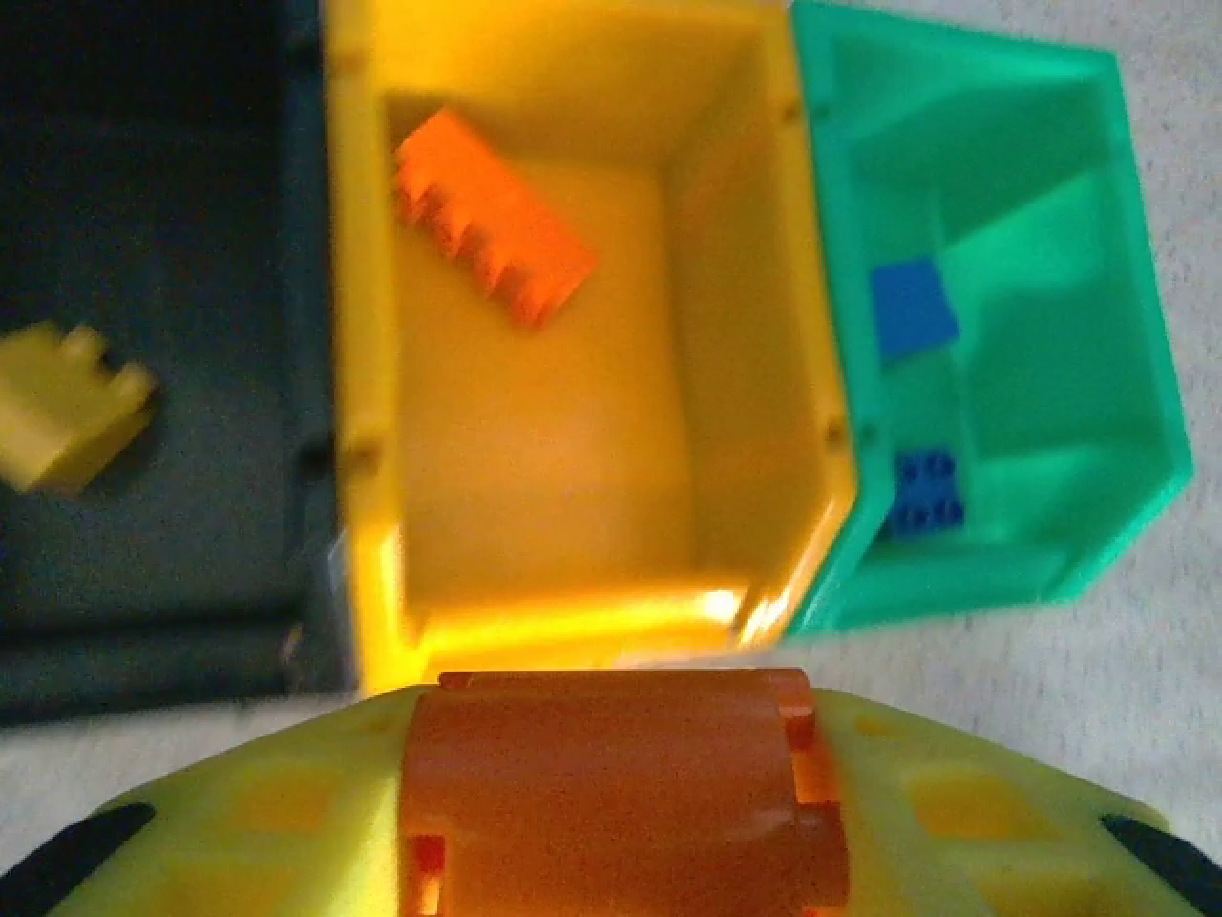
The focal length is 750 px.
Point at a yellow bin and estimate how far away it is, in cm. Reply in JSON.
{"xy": [617, 486], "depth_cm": 24.8}
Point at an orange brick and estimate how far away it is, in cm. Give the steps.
Position in the image: (461, 190)
Edges: (405, 140), (565, 301)
Size in the image = √((565 − 405)² + (301 − 140)²) = 227 px
Physical size ≈ 6.4 cm
Distance = focal length × physical size / size in the image = 750 × 6.4 / 227 = 21.1 cm
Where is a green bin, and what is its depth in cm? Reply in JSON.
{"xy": [974, 151], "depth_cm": 27.2}
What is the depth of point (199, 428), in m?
0.214
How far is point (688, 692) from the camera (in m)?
0.081
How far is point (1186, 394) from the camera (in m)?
0.338
